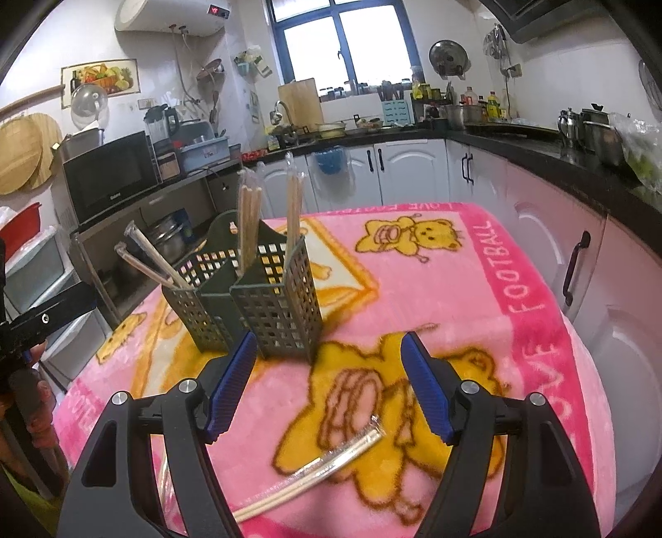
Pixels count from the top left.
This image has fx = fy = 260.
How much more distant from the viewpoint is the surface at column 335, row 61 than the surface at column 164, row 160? 58.3 cm
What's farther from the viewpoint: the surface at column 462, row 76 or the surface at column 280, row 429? The surface at column 462, row 76
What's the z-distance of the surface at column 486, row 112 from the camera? 113.0 cm
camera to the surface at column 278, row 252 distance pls 28.7 cm
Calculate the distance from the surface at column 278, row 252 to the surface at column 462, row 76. 197.2 cm
